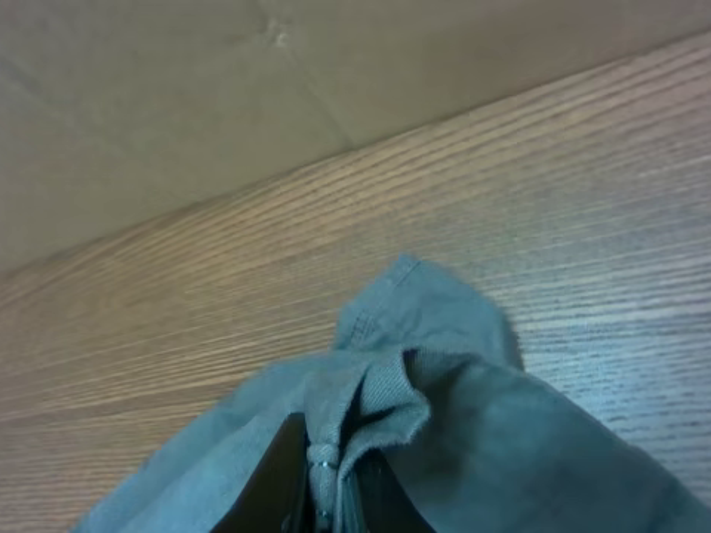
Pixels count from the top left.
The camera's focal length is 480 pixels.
In the depth comparison of the spot at (153, 193) and the spot at (616, 308), the closer one is the spot at (616, 308).
